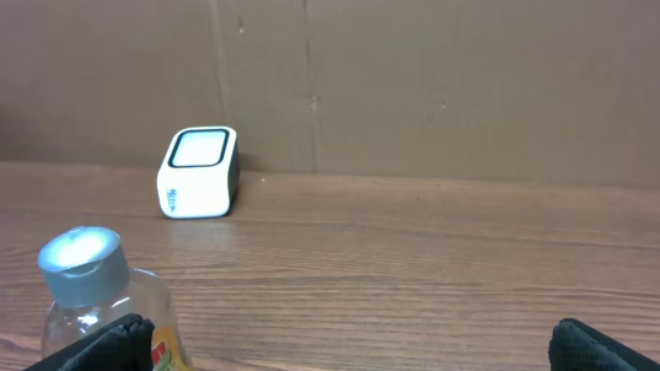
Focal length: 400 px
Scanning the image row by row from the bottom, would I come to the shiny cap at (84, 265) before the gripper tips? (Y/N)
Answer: N
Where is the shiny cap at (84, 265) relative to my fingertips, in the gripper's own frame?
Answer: left: 122 millimeters, down: 31 millimeters, forward: 71 millimeters
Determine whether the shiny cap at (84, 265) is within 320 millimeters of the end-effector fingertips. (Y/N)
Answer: Y
